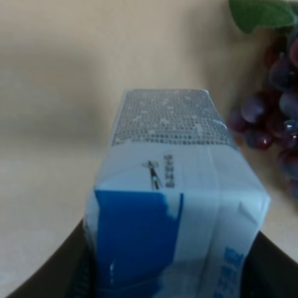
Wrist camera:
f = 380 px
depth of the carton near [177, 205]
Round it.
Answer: 8 cm
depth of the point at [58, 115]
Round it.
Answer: 26 cm
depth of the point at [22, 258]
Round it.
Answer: 28 cm
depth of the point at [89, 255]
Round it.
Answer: 9 cm
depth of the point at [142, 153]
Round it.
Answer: 9 cm
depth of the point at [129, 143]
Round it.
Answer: 10 cm
